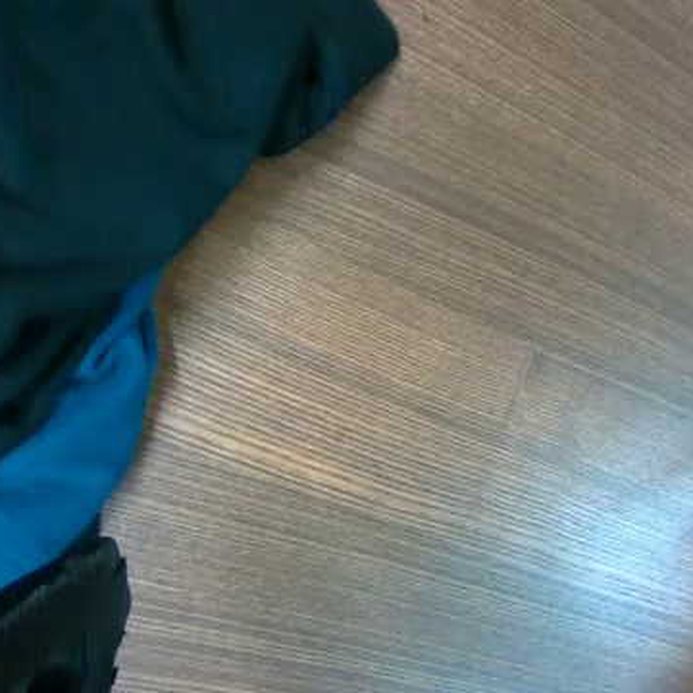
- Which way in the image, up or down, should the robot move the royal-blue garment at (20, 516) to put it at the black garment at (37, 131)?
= up
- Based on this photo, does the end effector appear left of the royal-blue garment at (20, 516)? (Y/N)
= N
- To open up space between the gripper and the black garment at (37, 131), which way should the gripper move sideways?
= right
